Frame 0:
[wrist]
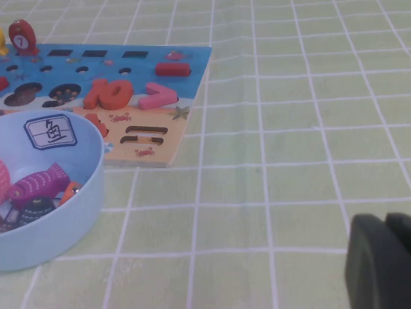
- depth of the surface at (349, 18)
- About 49.1cm.
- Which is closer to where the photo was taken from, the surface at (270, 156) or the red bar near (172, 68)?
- That's the surface at (270, 156).
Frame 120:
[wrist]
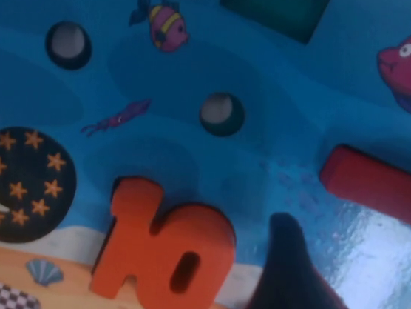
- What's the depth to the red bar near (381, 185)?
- It's about 13.0cm away.
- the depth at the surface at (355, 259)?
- Its depth is about 14.5cm.
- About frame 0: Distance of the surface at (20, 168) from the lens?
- Somewhere near 34.0cm.
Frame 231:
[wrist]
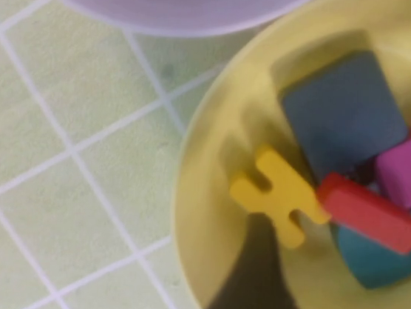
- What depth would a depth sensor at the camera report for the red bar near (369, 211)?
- About 14.2cm.
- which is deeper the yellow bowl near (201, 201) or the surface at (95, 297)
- It would be the surface at (95, 297).
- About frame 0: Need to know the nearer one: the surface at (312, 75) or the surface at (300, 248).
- Should be the surface at (300, 248).
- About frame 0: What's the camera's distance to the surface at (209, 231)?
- I'd estimate 28.7cm.
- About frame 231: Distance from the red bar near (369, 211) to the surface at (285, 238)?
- It's about 3.2cm.
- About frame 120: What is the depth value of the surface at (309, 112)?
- The camera is 13.1cm from the surface at (309, 112).
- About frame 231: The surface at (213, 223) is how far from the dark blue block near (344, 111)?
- Roughly 5.7cm in a straight line.
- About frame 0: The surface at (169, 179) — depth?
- Somewhere near 32.8cm.
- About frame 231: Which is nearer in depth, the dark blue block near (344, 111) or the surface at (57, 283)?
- The nearer one is the dark blue block near (344, 111).
